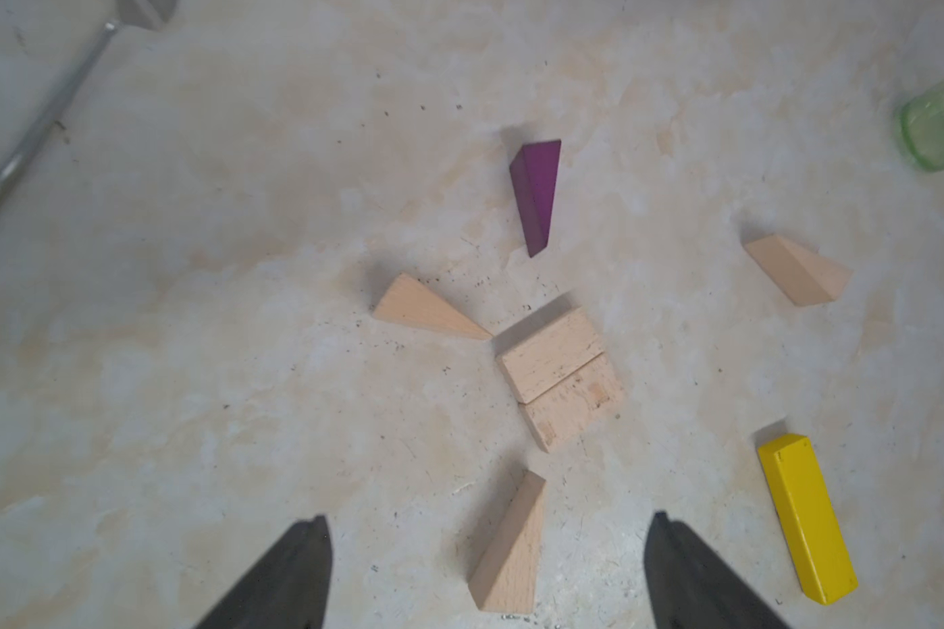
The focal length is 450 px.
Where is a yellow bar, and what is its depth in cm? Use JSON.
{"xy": [808, 515], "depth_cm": 27.8}
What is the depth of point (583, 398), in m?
0.257
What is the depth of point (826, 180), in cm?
34.6
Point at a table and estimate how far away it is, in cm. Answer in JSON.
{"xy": [127, 409], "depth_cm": 22.0}
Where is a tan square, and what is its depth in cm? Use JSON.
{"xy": [558, 377], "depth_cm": 25.6}
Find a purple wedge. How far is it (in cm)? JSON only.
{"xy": [538, 192], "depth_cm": 25.7}
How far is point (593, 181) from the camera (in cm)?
29.8
